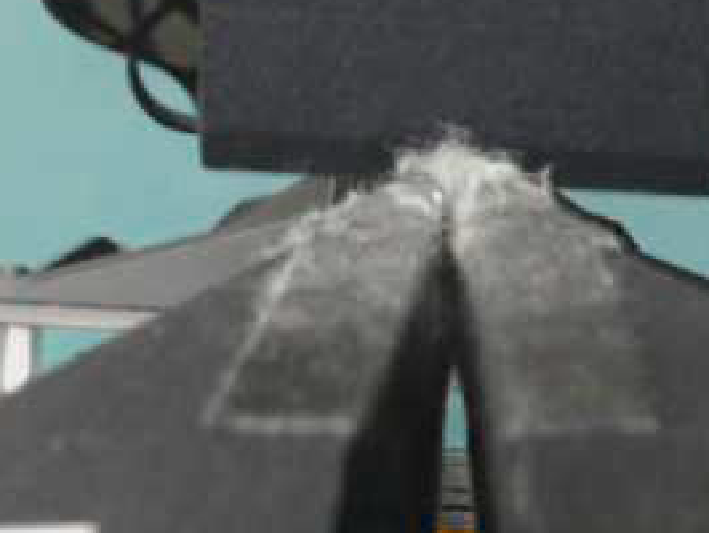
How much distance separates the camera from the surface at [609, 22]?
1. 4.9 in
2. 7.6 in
2.
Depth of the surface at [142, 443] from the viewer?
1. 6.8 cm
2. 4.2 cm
1.
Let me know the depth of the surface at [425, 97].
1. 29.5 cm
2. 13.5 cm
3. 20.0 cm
3.
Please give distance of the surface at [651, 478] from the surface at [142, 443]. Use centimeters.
2.0 cm
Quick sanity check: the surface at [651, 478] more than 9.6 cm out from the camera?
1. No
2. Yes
1.
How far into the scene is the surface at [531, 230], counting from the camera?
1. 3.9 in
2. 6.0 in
1.
